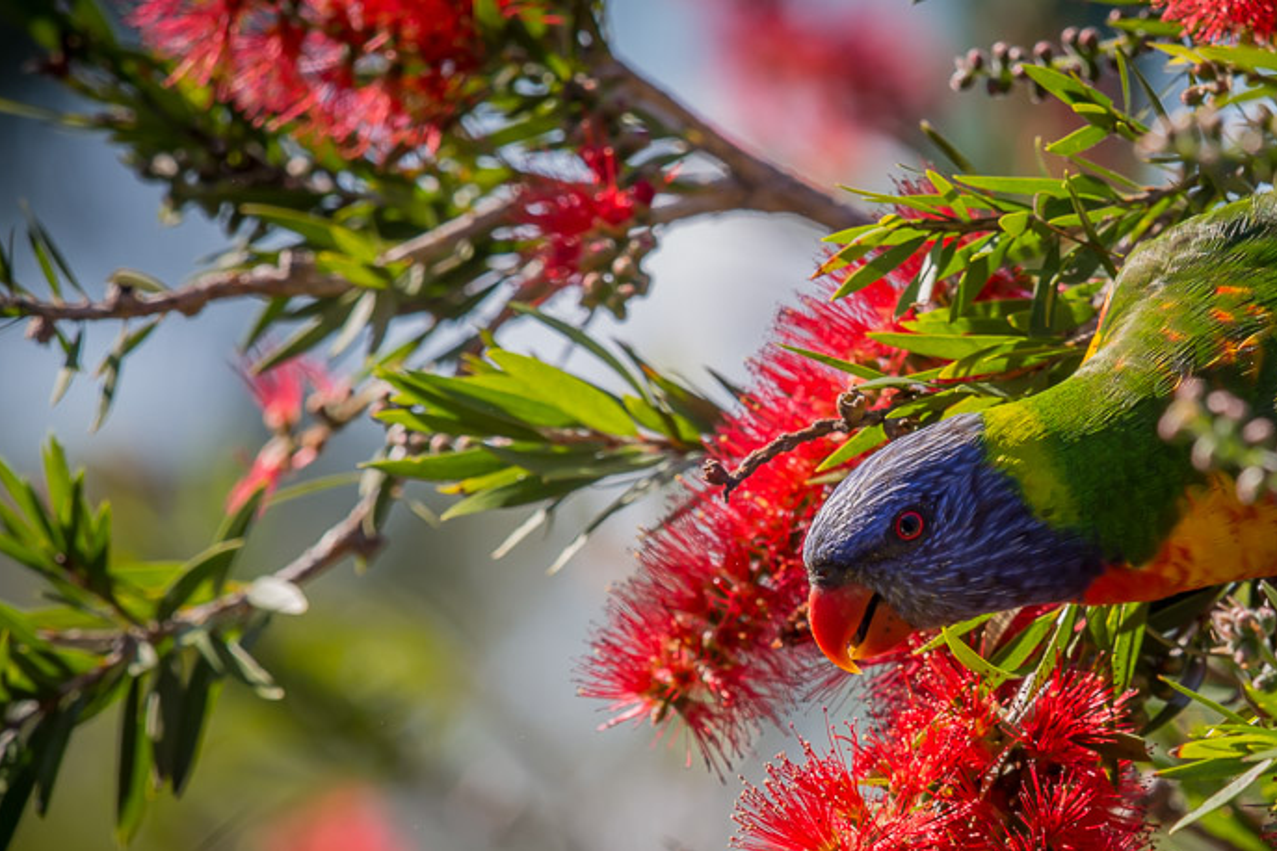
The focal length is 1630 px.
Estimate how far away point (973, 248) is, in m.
0.25
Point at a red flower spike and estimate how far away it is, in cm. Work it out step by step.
Position in the image: (744, 549)
Opposite edges: (664, 721), (913, 261)
Span in the image = sqrt((913 - 664)^2 + (721 - 261)^2) = 523 px
Actual span ≈ 9.0 cm
Depth = focal length * actual span / span in the image = 1630 * 9.0 / 523 = 28.0 cm
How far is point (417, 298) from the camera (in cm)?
33.5
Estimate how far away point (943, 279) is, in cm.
26.4
